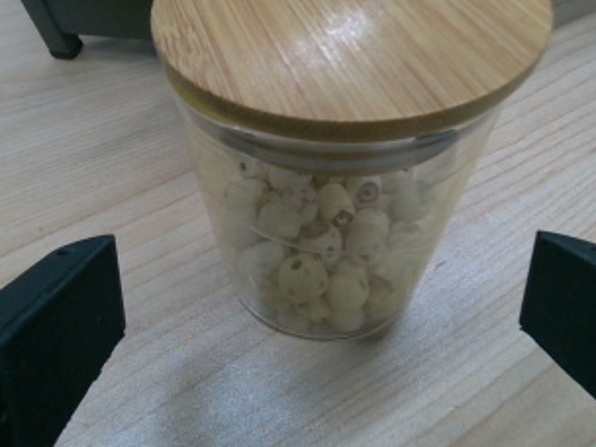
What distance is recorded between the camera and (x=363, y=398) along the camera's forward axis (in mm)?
139

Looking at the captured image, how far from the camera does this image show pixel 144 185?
190 millimetres

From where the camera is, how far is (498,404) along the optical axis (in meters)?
0.14

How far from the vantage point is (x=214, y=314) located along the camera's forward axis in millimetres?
155

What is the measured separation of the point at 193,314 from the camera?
15.5 cm

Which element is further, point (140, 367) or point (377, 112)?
point (140, 367)

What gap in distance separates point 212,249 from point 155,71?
0.13 metres

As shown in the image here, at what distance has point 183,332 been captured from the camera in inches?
5.95

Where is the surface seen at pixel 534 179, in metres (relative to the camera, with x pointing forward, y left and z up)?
(0.190, -0.103, 0.019)

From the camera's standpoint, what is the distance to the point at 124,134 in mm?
209

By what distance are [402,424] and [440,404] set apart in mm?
14

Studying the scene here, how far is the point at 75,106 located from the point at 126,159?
2.15 inches

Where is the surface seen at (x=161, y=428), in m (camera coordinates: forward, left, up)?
(0.134, 0.044, -0.066)

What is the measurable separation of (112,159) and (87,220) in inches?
1.40

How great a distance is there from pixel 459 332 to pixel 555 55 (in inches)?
7.12

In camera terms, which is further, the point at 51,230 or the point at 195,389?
the point at 51,230

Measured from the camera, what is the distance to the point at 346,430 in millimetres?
133

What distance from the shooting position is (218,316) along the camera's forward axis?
0.15 m

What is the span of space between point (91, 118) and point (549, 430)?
0.23 metres

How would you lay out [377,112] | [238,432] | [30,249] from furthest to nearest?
1. [30,249]
2. [238,432]
3. [377,112]

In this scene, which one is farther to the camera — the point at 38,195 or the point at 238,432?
the point at 38,195

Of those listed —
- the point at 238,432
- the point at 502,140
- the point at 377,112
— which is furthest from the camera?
the point at 502,140

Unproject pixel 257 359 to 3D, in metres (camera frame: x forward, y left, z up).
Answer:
(0.146, 0.014, -0.047)
